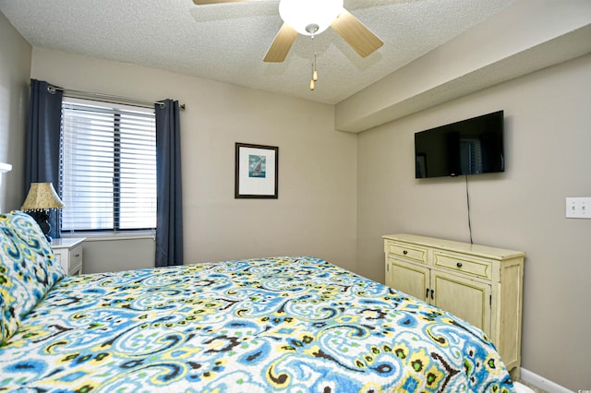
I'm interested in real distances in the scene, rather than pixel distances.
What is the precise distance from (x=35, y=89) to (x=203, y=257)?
6.90 ft

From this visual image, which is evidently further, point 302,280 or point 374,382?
point 302,280

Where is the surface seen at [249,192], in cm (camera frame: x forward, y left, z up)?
(326, 54, 5)

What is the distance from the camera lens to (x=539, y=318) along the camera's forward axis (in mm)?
1959

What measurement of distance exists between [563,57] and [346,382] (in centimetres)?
243

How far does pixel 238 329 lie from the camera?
3.39ft

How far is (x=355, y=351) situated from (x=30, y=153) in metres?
2.93

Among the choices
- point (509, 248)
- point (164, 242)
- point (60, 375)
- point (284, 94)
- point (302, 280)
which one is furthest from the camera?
point (284, 94)

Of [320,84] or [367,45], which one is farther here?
[320,84]

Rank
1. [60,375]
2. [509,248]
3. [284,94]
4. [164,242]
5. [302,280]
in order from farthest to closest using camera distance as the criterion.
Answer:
[284,94]
[164,242]
[509,248]
[302,280]
[60,375]

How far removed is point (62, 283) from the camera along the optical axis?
1.57 m

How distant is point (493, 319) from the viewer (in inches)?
73.7

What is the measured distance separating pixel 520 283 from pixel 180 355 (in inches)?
91.5

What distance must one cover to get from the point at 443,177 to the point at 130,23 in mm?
3003

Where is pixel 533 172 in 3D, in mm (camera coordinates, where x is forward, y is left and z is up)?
(2021, -1757, 181)

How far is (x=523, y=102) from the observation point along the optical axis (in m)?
2.08

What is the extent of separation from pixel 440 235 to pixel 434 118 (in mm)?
1186

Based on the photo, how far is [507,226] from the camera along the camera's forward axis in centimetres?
217

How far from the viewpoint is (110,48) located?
7.94 ft

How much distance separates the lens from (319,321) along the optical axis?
112 centimetres

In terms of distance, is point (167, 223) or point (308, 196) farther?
point (308, 196)

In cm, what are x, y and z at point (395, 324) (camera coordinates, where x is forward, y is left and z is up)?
(108, -39, -50)

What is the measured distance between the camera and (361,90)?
3.24 m
